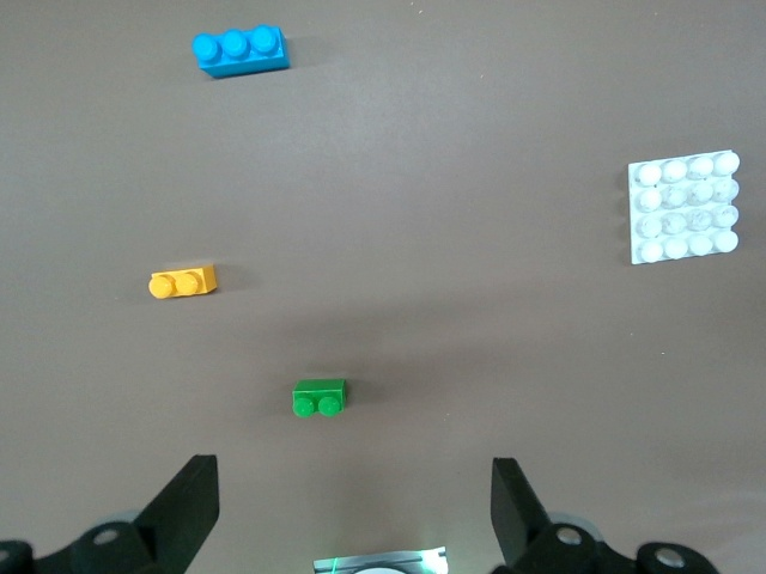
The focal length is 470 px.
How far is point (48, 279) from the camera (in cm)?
58.6
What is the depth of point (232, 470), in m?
0.64
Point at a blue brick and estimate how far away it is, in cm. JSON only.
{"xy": [242, 49], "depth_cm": 49.6}
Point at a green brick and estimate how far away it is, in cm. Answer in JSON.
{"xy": [318, 398], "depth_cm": 57.8}
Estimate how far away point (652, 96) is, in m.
0.56
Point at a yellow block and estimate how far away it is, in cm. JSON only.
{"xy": [183, 282], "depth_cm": 53.7}
